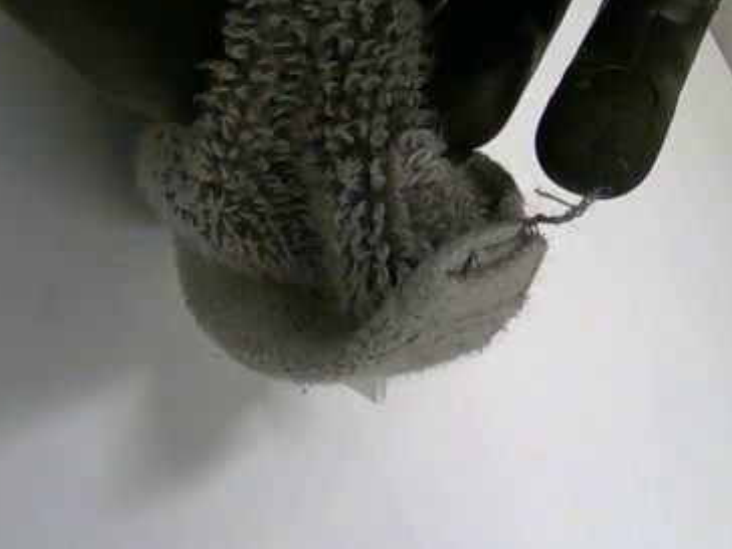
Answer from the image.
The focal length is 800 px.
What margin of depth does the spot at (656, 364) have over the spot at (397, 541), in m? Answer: 0.13
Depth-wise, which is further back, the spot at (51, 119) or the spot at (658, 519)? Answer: spot at (658, 519)
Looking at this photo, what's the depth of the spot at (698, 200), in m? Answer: 0.43
